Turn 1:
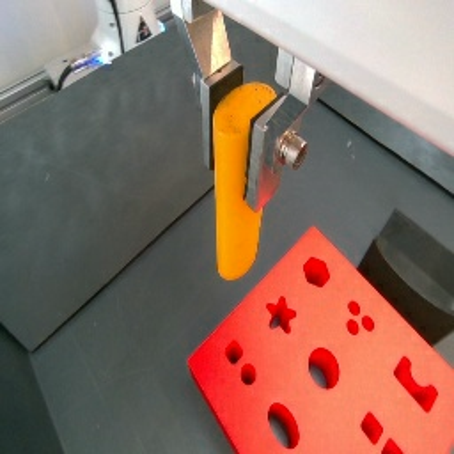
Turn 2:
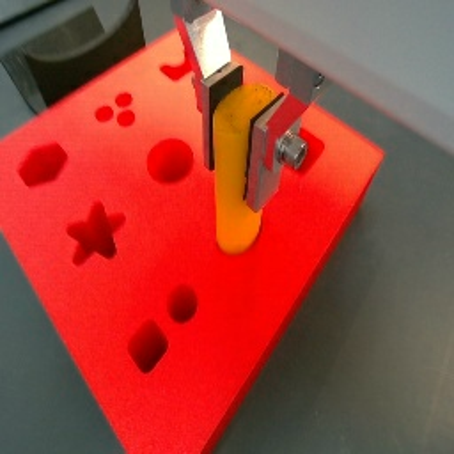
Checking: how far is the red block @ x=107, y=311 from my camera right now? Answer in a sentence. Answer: Its depth is about 157mm.
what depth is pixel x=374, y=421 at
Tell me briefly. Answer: Roughly 178mm from the viewpoint.
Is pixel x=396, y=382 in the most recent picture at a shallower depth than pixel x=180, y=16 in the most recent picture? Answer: nope
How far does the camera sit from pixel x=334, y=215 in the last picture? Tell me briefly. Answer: 189mm, roughly.
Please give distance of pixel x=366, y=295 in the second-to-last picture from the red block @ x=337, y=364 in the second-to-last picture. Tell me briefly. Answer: 84mm
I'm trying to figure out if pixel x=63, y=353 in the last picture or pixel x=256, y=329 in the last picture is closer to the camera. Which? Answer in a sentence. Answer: Pixel x=256, y=329 in the last picture is closest.
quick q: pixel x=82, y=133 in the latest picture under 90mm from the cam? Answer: nope
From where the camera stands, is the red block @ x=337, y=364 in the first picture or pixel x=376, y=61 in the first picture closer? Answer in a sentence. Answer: The closer one is pixel x=376, y=61 in the first picture.
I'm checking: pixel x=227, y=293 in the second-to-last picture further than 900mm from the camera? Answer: nope
